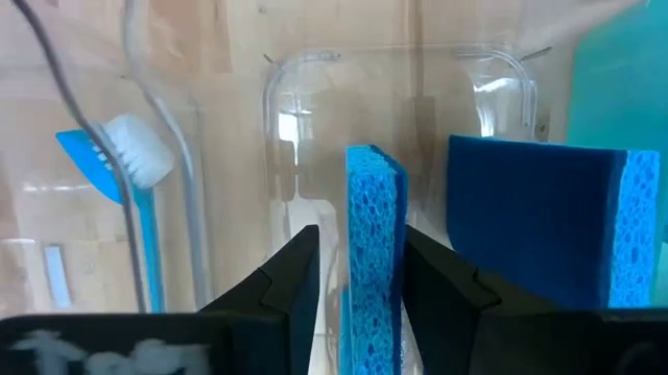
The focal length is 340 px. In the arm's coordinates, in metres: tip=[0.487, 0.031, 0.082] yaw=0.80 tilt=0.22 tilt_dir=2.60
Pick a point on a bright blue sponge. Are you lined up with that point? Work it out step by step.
Bright blue sponge: pixel (373, 250)
Where the gripper would land: (365, 242)
Gap right in the picture ≈ 0.001 m
Gap up in the picture ≈ 0.005 m (measured parallel to the ground, though from here the point appears below the landing spot)
Picture right, in the arm's axes = (cos(yaw), sin(yaw)) = (cos(0.80), sin(0.80)) = (0.697, 0.717)
Picture up, in the arm's axes = (-sin(yaw), cos(yaw)) = (-0.717, 0.697)
Move = gap right · picture right + gap up · picture up = 0.001 · (0.697, 0.717) + 0.005 · (-0.717, 0.697) = (-0.003, 0.004) m
Goal = tip + move = (0.487, 0.031) + (-0.003, 0.004) = (0.484, 0.035) m
Length of the move = √((-0.003)² + 0.004²) = 0.005 m
Lined up (within 0.02 m)? 0.005 < 0.02, so yes
